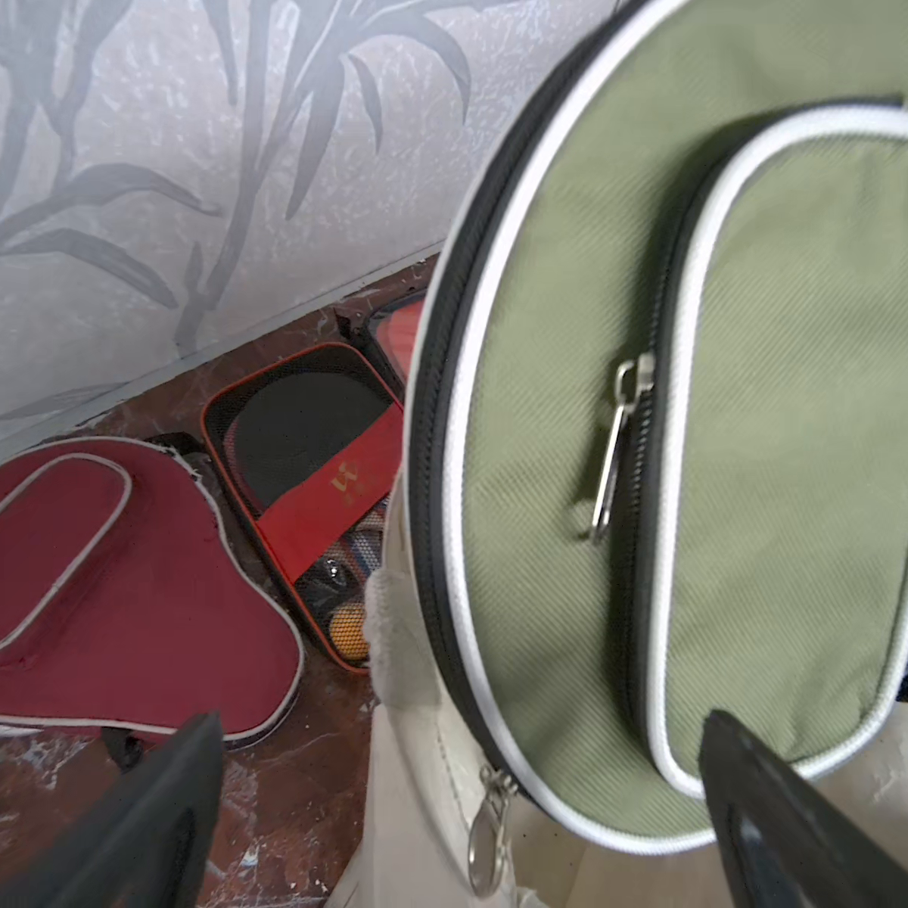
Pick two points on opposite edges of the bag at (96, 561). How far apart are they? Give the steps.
Actual span ≈ 20.5 cm
Edge pixels: (84, 729), (105, 437)
Span in pixels = √((105 - 84)² + (729 - 437)²) = 293 px
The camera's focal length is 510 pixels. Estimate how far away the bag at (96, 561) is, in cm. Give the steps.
Depth = focal length · actual span / span in pixels = 510 · 20.5 / 293 = 35.7 cm
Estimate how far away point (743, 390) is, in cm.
11.5
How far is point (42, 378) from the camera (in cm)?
44.5
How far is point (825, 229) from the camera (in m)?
0.11
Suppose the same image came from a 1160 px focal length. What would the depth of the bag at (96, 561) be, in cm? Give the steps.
Depth = focal length · actual span / span in pixels = 1160 · 20.5 / 293 = 81.2 cm
